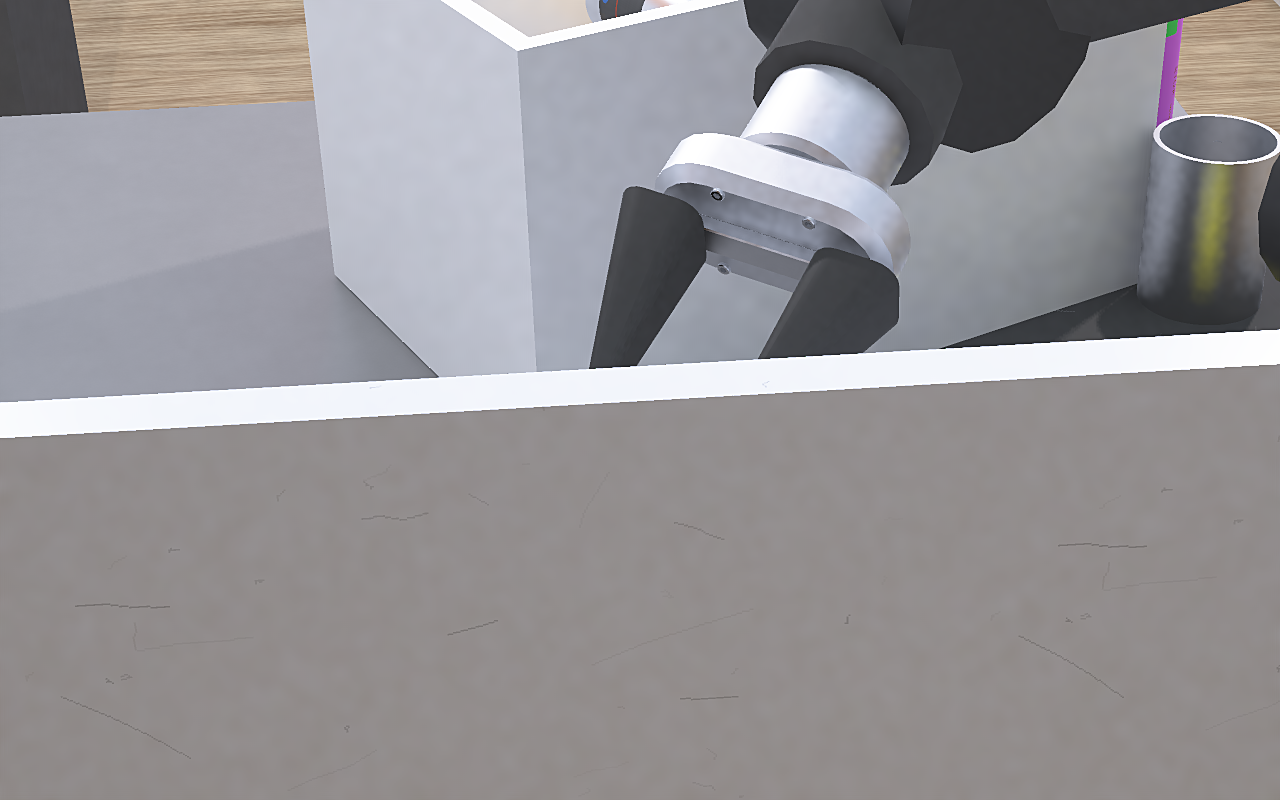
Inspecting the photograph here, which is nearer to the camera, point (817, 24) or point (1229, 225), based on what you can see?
point (817, 24)

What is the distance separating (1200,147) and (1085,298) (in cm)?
10.3

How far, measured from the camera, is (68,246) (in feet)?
4.087

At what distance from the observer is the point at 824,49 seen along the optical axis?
726mm

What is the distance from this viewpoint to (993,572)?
0.626 meters

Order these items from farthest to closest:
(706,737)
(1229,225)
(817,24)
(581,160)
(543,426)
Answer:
(1229,225)
(581,160)
(817,24)
(706,737)
(543,426)

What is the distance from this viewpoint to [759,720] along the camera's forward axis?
648mm

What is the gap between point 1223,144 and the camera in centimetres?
113.3

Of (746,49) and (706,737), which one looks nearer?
(706,737)

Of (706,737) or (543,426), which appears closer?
(543,426)

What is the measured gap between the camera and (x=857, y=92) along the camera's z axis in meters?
0.720

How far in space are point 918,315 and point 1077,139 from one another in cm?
12.6

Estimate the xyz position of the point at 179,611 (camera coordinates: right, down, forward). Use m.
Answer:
(-0.136, 0.063, 0.612)

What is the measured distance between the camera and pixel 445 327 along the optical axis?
1.065 metres

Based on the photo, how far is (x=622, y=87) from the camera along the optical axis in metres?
0.929

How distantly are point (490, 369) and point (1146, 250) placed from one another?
37.1cm

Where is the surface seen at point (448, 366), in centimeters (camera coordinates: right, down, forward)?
(-10.0, -1.7, 107.7)

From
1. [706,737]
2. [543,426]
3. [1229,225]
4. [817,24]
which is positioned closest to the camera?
[543,426]

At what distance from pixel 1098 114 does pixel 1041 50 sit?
343 millimetres

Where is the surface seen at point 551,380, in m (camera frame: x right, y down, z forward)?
(-0.026, -0.006, 0.598)

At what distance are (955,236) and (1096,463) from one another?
0.480 meters

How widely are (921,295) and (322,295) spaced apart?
1.128 ft

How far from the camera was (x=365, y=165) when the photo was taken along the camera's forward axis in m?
1.103
